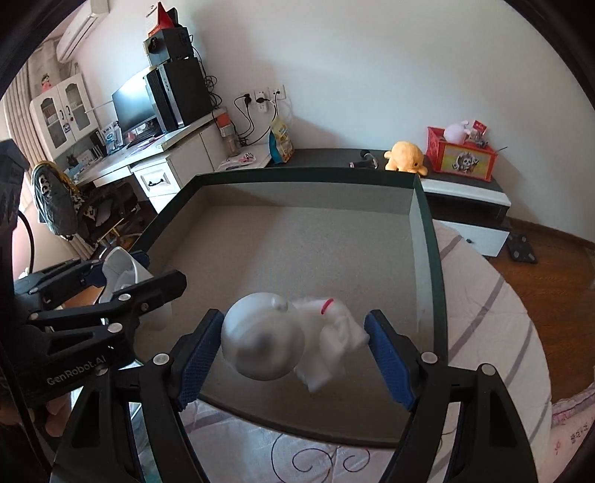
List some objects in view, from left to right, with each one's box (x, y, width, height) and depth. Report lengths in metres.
- computer monitor: [112, 68, 44, 66], 0.980 m
- black computer tower: [145, 57, 68, 75], 0.781 m
- yellow snack bag: [269, 115, 26, 48], 1.050 m
- orange plush toy: [384, 141, 44, 35], 0.794 m
- red toy box: [426, 127, 72, 54], 0.744 m

